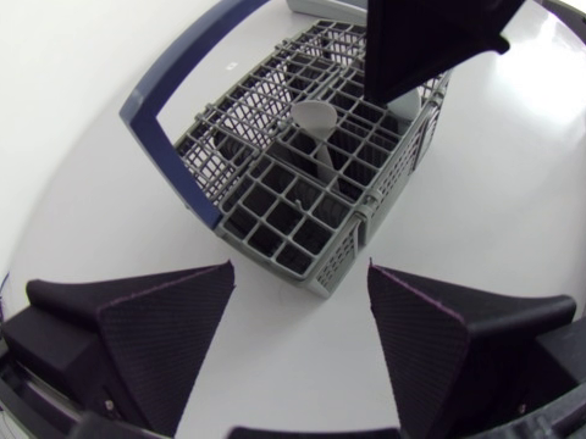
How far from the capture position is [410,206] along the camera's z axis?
0.857ft

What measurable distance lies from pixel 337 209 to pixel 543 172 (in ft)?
0.972

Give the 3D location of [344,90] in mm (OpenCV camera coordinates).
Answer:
(37, -94, 185)

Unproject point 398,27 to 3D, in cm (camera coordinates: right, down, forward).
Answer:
(3.8, -7.1, 7.9)

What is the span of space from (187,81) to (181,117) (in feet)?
0.327

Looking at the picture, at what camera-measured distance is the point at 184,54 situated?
86mm

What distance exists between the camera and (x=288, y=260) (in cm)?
14.7

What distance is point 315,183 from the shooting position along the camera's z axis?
156mm

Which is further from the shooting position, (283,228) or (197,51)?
(283,228)

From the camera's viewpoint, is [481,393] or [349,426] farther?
[349,426]

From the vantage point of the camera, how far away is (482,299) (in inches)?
1.92

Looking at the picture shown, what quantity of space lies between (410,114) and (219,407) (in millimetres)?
308

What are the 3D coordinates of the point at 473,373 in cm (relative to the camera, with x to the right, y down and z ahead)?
(3.1, 2.9, 3.6)

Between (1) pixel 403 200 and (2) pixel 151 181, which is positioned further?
(2) pixel 151 181

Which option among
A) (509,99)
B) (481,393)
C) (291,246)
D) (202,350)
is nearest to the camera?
(481,393)

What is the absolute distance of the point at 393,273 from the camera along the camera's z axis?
8.3 cm

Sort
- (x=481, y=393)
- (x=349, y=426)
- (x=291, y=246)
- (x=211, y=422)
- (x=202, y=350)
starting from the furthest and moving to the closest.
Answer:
1. (x=211, y=422)
2. (x=349, y=426)
3. (x=291, y=246)
4. (x=202, y=350)
5. (x=481, y=393)

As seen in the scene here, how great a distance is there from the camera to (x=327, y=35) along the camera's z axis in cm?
21.7

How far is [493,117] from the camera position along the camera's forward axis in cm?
27.4

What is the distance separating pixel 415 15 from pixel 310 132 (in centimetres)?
10.1

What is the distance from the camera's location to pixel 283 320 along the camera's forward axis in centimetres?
24.9

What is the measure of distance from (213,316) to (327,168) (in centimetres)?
10.5

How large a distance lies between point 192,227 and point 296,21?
434mm
